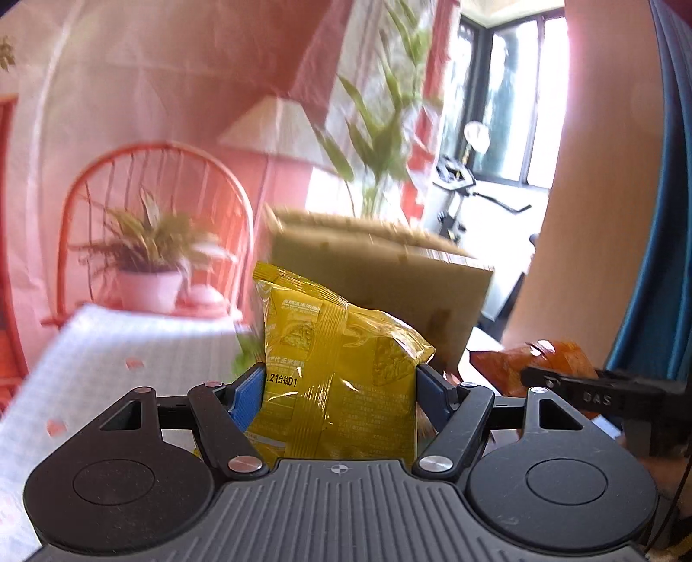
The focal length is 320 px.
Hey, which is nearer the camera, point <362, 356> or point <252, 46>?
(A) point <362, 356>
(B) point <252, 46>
A

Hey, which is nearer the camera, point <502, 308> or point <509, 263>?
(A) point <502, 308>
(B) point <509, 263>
A

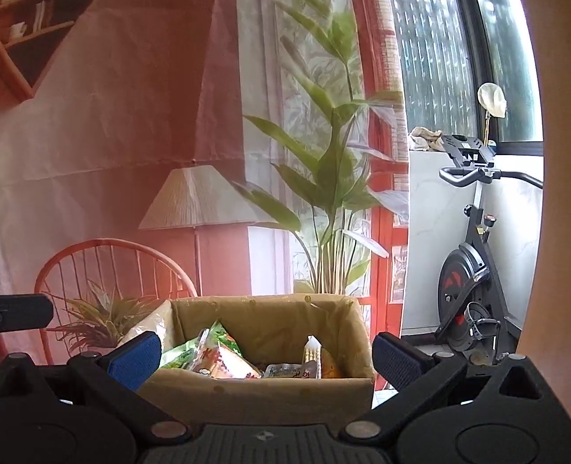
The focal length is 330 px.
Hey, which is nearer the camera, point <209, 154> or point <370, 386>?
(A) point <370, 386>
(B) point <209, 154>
A

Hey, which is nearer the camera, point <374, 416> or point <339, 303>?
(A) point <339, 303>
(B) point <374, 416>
B

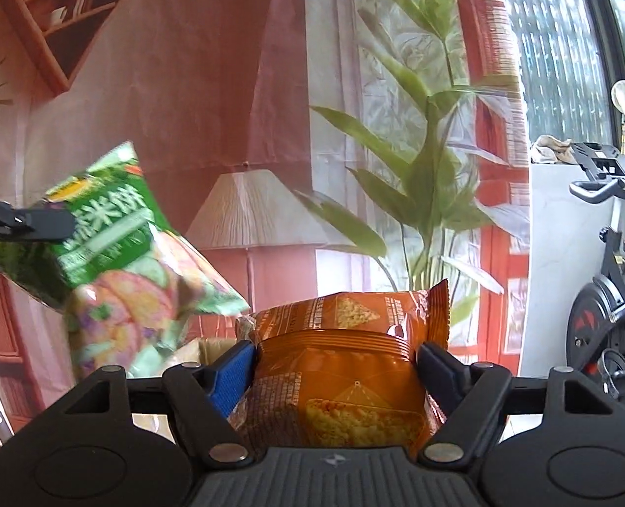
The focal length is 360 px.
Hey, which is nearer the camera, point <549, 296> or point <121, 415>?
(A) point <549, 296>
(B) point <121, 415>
B

